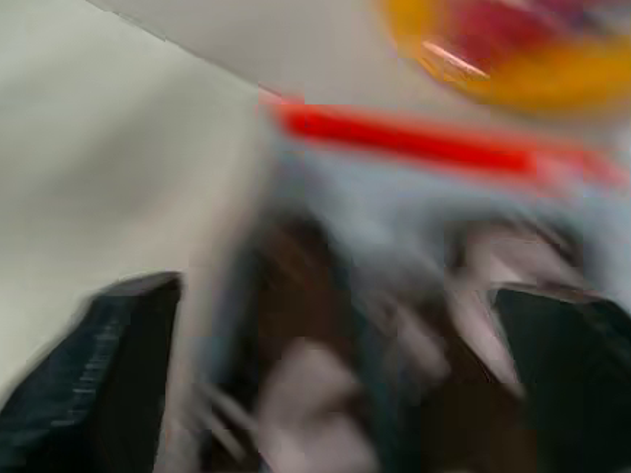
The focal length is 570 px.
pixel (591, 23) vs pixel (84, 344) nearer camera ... Pixel (84, 344).
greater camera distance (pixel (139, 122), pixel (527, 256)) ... Pixel (139, 122).
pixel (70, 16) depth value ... 413 millimeters.
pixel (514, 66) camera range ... 354 millimeters.
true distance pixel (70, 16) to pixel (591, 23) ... 352 millimeters.
